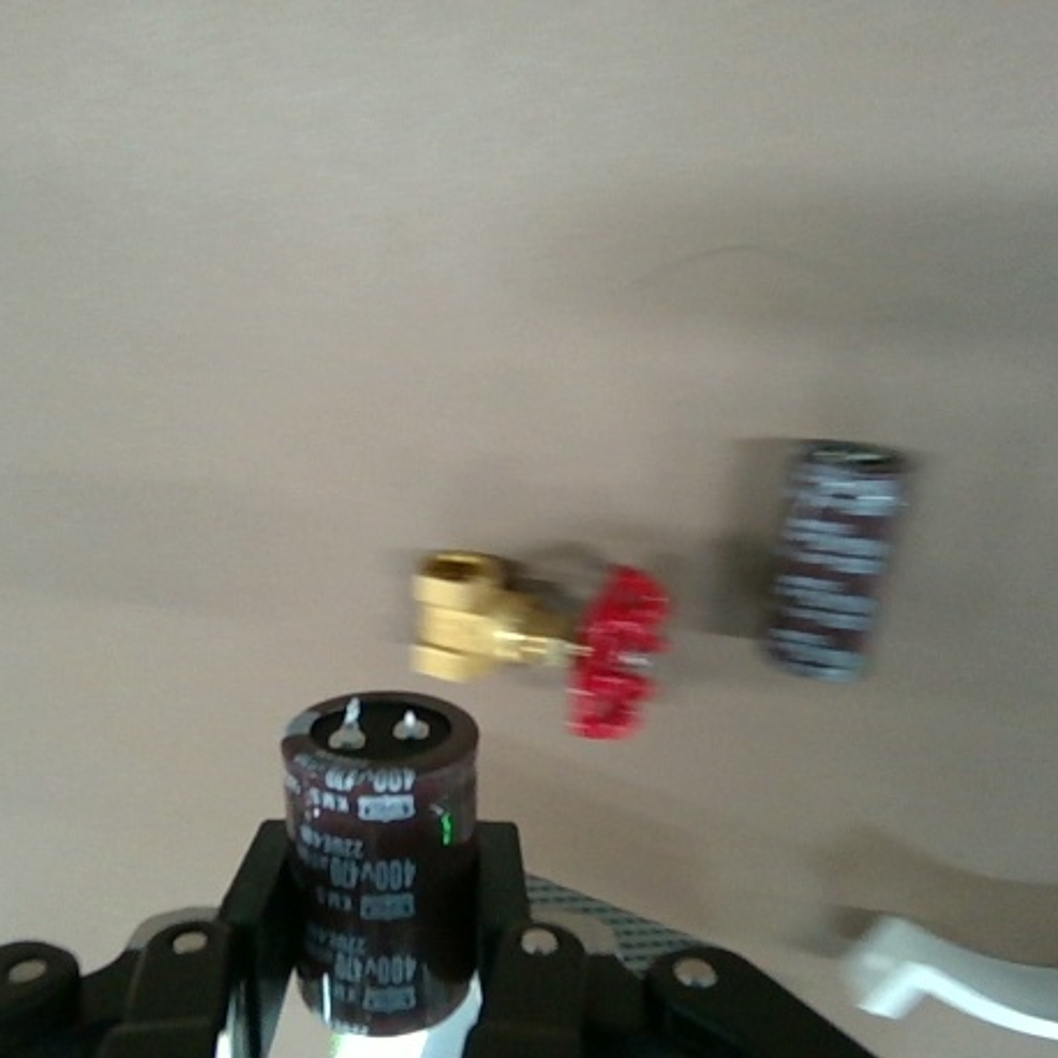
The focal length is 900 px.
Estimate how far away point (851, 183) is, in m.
0.23
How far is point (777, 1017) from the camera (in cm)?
10.0
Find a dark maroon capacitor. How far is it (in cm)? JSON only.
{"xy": [380, 763], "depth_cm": 12.6}
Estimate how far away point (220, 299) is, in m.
0.27
